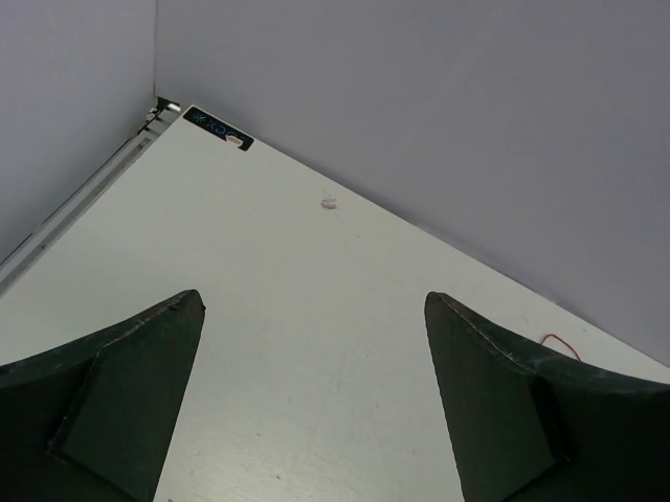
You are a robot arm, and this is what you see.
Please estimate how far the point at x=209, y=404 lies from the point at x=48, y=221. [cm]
The estimated distance from the point at x=48, y=221 to the point at x=209, y=404 is 30.3 cm.
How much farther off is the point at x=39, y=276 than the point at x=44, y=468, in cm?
How much farther the point at x=39, y=276 is than the point at x=44, y=468 from the camera: 37.2 cm.
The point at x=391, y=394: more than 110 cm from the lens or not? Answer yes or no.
No
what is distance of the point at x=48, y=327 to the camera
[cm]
The picture puts the point at x=48, y=327 at a depth of 42.3 cm.
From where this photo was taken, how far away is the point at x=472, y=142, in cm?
The range from the camera to the point at x=472, y=142 is 56.4 cm.
